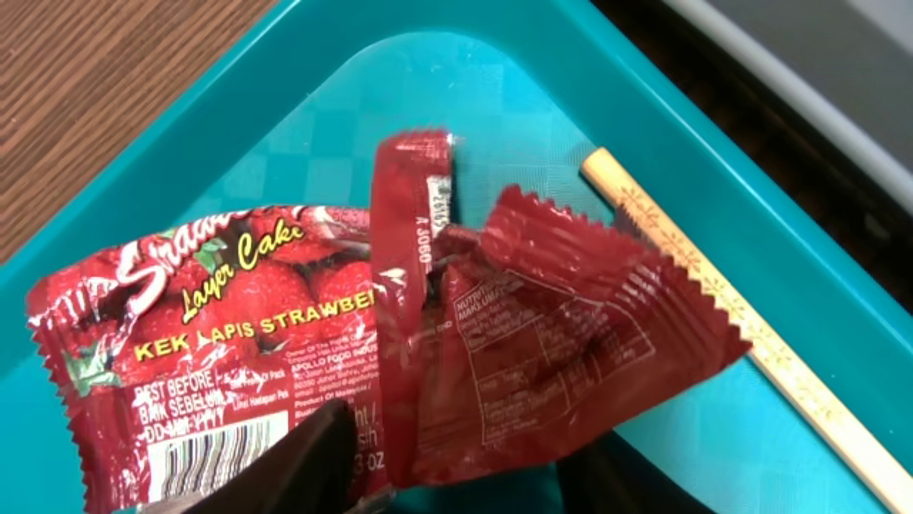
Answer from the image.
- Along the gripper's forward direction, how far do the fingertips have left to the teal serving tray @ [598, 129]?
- 3.9 centimetres
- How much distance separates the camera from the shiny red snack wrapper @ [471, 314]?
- 8.3 centimetres
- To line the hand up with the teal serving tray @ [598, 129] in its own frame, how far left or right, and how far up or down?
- right: 3.3 centimetres, up: 5.2 centimetres
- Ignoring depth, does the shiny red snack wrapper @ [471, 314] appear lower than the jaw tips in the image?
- no
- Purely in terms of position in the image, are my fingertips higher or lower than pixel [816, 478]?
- higher
